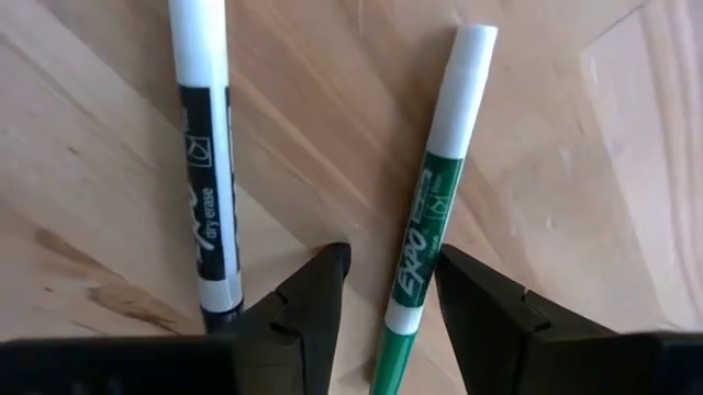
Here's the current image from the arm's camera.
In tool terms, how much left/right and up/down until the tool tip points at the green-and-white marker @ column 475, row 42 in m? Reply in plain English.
0.012 metres right and 0.060 metres up in the end effector's frame.
